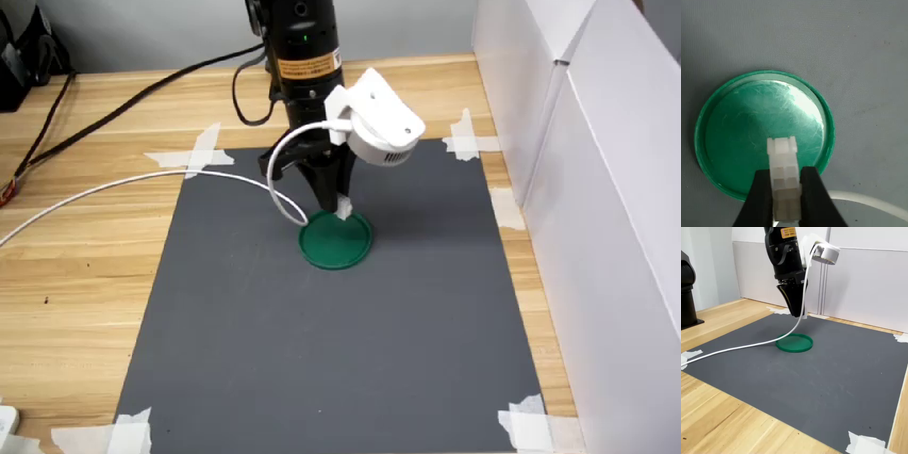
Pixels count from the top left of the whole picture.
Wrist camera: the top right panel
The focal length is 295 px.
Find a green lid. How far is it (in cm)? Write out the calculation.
Position in the image: (761, 124)
Endpoints: (695, 154), (828, 108)
Apparent size = √((828 - 695)² + (154 - 108)²) = 141 px
Actual size ≈ 8.4 cm
Distance = focal length · actual size / apparent size = 295 · 8.4 / 141 = 17.6 cm
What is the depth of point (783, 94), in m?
0.17
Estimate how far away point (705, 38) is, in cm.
16.6
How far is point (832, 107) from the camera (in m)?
0.18
